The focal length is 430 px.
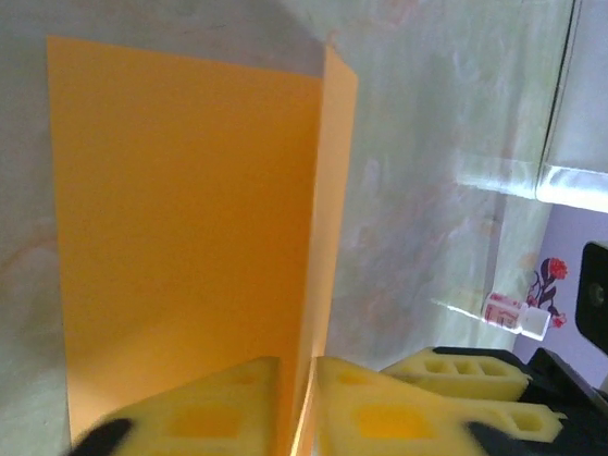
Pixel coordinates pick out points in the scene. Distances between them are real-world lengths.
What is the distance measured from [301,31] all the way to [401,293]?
15.4 centimetres

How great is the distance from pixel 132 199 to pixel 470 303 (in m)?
0.33

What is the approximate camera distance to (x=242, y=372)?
8.2 cm

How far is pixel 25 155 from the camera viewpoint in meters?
0.07

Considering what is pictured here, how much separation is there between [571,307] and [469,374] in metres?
0.54

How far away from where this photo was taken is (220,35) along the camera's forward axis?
0.10 meters

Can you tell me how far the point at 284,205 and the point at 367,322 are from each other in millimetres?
107

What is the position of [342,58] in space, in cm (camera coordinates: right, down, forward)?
(1.3, -5.6, 14.0)

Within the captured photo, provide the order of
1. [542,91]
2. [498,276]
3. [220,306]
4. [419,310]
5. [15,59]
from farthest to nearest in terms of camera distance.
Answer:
1. [498,276]
2. [542,91]
3. [419,310]
4. [220,306]
5. [15,59]

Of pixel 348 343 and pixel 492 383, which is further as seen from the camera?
pixel 348 343

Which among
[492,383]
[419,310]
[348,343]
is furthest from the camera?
[419,310]

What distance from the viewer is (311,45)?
127 mm

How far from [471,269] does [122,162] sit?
301 mm

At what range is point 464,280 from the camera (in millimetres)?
328

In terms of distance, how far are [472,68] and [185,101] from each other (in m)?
0.19

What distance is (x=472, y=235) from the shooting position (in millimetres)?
314

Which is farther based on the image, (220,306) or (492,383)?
(492,383)

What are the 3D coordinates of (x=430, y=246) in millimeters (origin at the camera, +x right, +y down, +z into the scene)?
(73, 11, 250)

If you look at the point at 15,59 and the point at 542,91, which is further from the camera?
the point at 542,91

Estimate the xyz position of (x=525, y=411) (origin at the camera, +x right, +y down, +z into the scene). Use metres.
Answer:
(0.079, 0.066, 0.156)

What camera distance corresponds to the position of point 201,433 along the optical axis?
72 mm

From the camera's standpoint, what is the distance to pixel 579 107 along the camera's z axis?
0.41 m

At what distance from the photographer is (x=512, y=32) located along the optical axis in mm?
274
